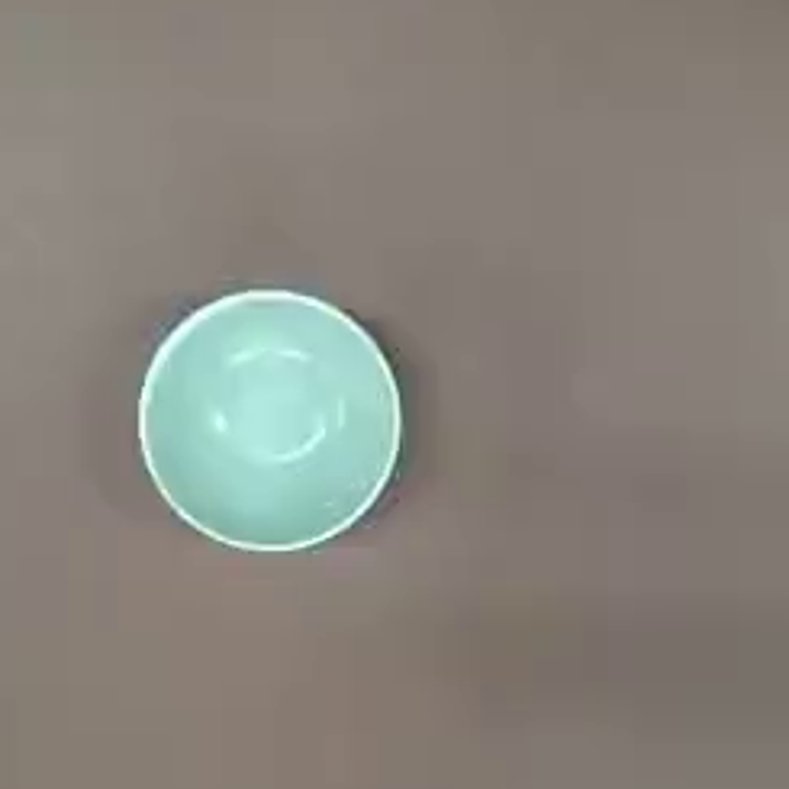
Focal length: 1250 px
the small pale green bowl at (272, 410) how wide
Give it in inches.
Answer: I'd estimate 4.9 inches.
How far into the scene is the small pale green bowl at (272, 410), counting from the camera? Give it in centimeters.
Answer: The depth is 62.1 centimeters.
